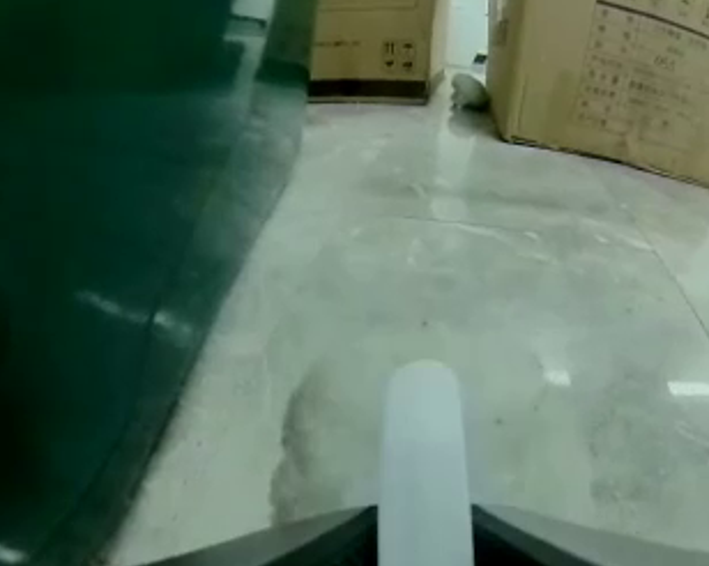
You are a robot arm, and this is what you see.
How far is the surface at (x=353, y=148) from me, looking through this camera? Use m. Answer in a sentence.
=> The surface at (x=353, y=148) appears at a camera distance of 0.632 m.
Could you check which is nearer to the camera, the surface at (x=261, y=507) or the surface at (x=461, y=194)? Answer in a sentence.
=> Depth-wise, of the surface at (x=261, y=507) and the surface at (x=461, y=194), the nearer is the surface at (x=261, y=507).
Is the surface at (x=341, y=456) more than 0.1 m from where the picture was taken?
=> Yep
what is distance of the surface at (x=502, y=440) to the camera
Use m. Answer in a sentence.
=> From the viewpoint of this photo, the surface at (x=502, y=440) is 0.180 m away.
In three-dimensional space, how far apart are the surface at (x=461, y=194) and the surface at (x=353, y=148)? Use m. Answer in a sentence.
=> The segment joining the surface at (x=461, y=194) and the surface at (x=353, y=148) has a length of 0.260 m.
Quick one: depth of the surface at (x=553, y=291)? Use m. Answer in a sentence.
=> The z-distance from the camera to the surface at (x=553, y=291) is 0.286 m.
